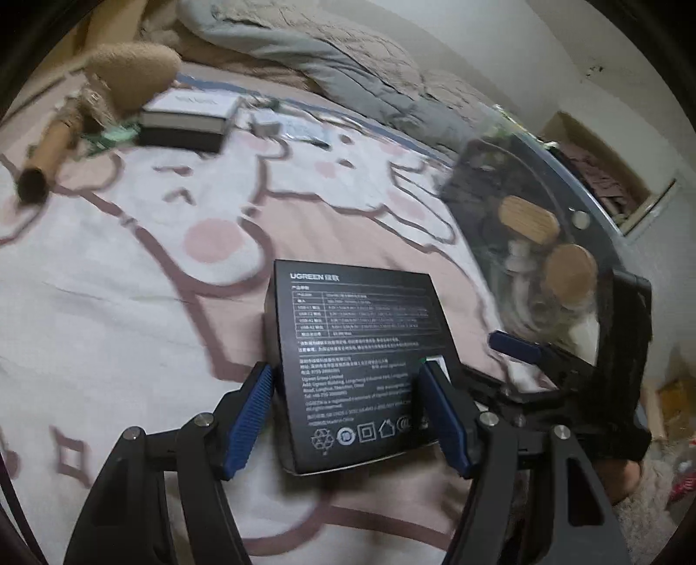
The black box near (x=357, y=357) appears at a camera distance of 11.2 cm.
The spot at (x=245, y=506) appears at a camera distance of 9.2 cm.
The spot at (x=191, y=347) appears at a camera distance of 13.0 cm.
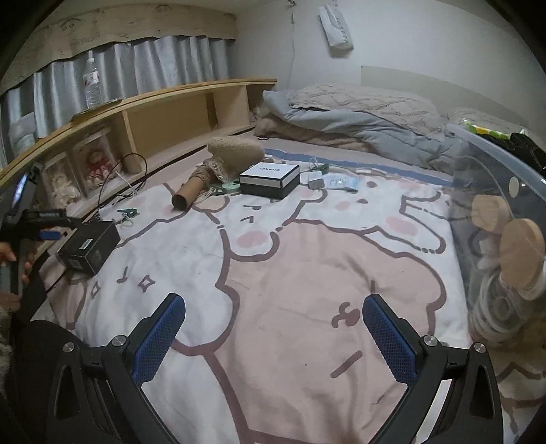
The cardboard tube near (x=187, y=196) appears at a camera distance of 41.7 cm.
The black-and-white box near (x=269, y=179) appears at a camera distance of 44.0 cm.
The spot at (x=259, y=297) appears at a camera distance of 23.6 cm.
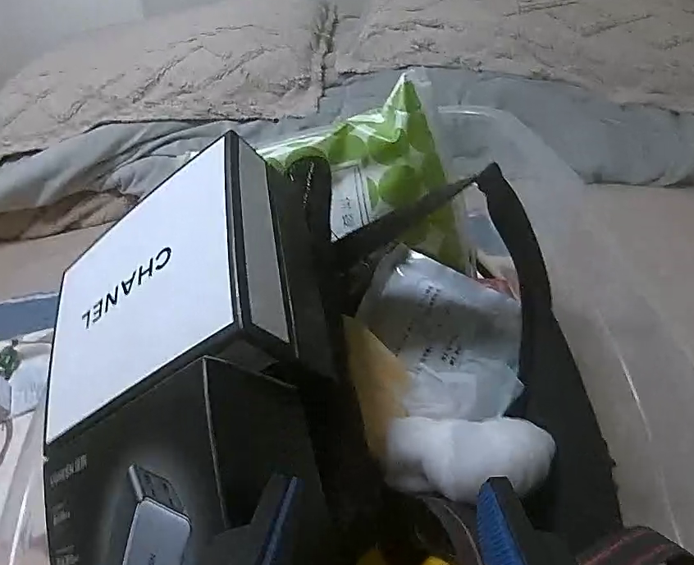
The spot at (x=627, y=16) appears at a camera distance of 67.1 cm.
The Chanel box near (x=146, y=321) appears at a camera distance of 15.7 cm.
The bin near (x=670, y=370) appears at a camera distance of 38.1 cm.
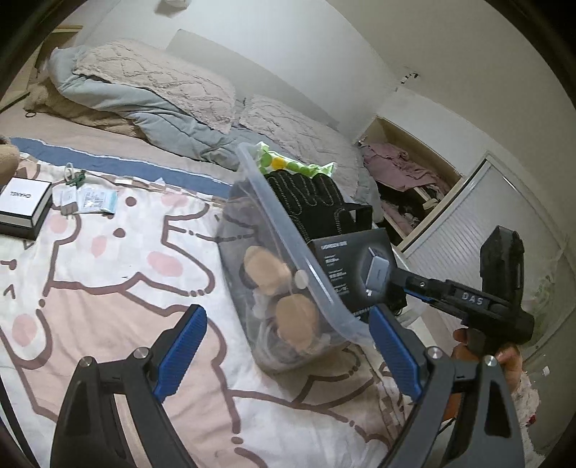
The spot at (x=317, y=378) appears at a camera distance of 33.0 cm.
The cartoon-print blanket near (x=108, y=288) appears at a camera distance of 22.6 cm.
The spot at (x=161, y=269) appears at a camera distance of 30.9 cm.
